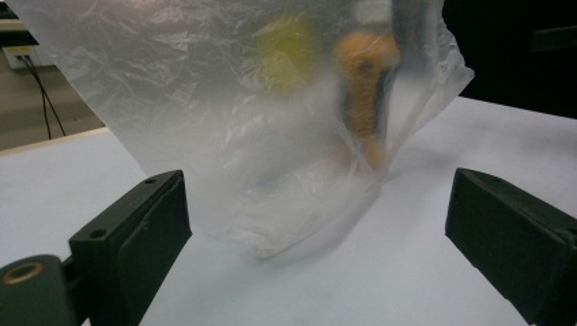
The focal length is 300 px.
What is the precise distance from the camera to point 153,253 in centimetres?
7.1

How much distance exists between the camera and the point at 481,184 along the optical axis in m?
0.08

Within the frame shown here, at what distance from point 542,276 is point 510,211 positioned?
15 millimetres

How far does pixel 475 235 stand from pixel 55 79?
1556 millimetres

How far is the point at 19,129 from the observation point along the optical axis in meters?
1.16

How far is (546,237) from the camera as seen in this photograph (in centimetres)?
6.1

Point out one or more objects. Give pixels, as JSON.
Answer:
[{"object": "bag", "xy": [259, 122]}]

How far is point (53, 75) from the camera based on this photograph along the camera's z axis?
1.20 meters

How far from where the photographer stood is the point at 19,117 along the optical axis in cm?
115.3

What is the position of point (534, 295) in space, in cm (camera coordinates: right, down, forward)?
(5.4, 2.9, 6.5)

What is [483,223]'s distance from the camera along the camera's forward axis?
0.259 ft

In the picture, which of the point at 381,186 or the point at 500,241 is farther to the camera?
the point at 381,186

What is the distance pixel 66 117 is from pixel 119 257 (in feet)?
5.08

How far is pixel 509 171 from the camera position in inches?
11.30

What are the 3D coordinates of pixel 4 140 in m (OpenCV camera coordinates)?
(-1.097, -0.088, 1.133)

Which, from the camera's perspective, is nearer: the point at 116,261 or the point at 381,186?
the point at 116,261

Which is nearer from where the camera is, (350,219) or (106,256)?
(106,256)
